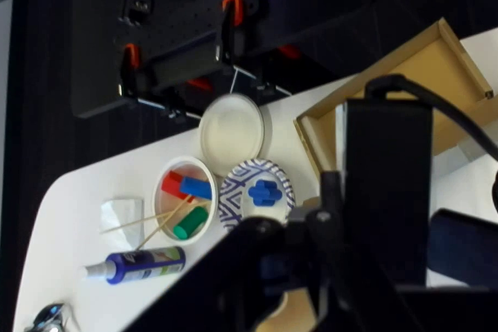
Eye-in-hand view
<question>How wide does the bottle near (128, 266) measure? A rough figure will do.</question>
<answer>about 5 cm</answer>
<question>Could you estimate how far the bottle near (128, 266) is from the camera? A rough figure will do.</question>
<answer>about 67 cm</answer>
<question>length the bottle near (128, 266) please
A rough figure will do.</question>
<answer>about 18 cm</answer>
